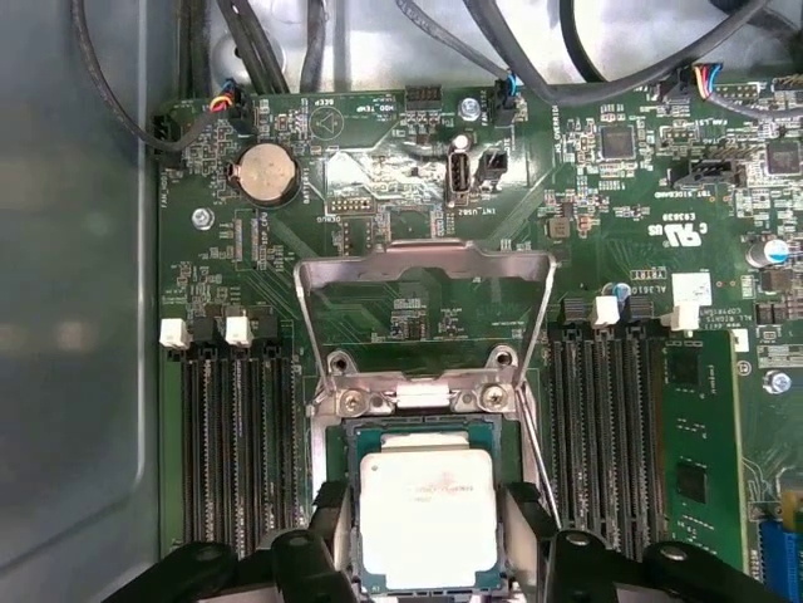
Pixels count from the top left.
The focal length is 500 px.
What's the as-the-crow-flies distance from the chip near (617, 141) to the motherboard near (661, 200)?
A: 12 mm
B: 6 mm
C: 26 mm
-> C: 26 mm
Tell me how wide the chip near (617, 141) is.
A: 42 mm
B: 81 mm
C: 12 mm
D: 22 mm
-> C: 12 mm
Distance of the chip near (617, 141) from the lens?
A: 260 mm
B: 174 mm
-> B: 174 mm
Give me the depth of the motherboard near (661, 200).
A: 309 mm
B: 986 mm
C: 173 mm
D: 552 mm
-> C: 173 mm
